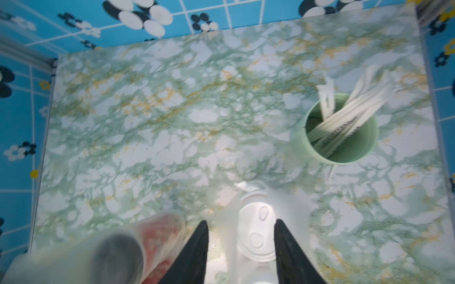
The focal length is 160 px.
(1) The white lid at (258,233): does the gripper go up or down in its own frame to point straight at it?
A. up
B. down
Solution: B. down
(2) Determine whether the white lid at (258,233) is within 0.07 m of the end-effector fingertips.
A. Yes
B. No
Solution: B. No
